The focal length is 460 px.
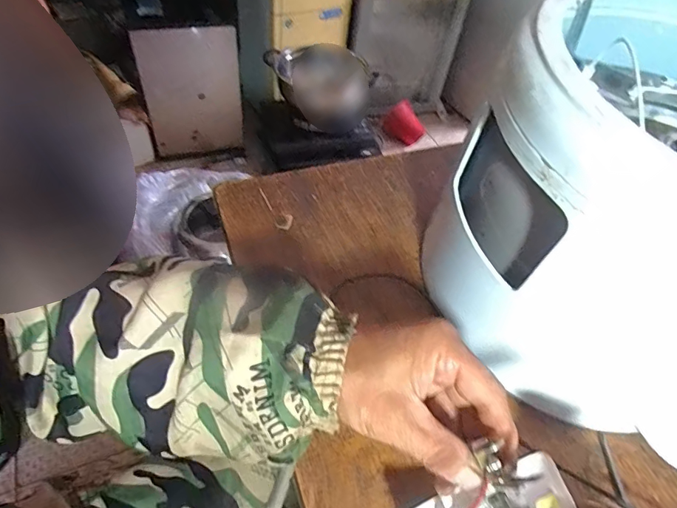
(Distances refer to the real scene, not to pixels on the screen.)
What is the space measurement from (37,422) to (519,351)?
34.4 cm

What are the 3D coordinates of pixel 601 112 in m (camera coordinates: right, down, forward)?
(0.123, -0.066, 0.216)

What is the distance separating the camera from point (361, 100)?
1.430 m

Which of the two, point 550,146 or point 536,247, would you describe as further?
point 536,247

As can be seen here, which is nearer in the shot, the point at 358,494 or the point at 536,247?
the point at 536,247

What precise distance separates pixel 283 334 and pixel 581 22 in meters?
0.281

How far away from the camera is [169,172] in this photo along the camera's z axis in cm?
119.4

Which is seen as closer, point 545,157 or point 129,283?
point 545,157

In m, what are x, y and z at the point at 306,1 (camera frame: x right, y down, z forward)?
(-0.093, -0.721, 1.318)

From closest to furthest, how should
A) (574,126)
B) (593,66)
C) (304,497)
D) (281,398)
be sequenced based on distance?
1. (574,126)
2. (281,398)
3. (304,497)
4. (593,66)

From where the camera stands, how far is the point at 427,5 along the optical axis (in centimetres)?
153.8

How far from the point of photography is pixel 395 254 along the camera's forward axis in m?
0.414

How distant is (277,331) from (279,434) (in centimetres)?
5.9

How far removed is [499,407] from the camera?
0.855 ft

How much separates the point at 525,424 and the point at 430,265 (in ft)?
0.457

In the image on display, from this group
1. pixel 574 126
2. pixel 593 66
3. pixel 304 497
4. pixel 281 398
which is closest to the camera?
pixel 574 126

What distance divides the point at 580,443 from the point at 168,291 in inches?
12.11

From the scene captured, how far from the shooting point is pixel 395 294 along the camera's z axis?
38.0 centimetres

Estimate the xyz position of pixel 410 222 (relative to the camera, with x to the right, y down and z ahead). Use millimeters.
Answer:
(68, -29, 436)

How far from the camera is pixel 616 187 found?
215 millimetres

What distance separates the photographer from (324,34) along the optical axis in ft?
4.808

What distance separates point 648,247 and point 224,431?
10.23 inches

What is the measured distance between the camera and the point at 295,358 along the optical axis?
26.5 centimetres
